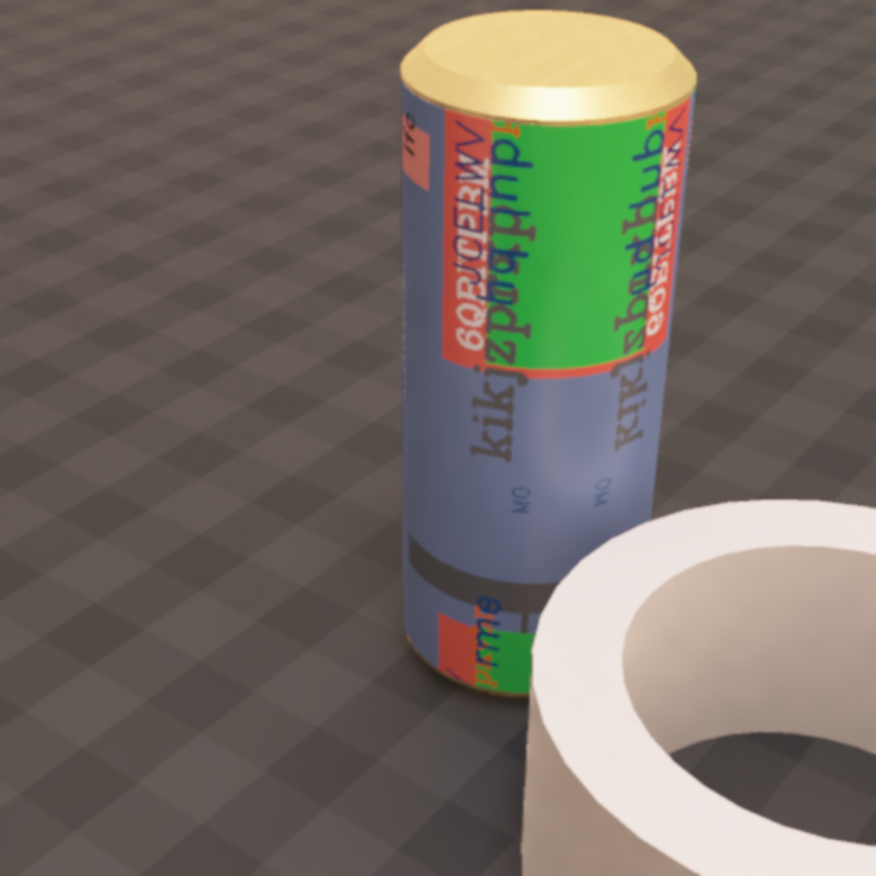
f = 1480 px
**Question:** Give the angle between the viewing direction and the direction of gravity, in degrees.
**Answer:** 58°

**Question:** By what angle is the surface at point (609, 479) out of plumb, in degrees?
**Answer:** 0°

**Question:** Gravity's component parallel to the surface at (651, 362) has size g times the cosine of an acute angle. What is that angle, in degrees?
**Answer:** 0°

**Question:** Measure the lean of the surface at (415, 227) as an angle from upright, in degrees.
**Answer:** 0°

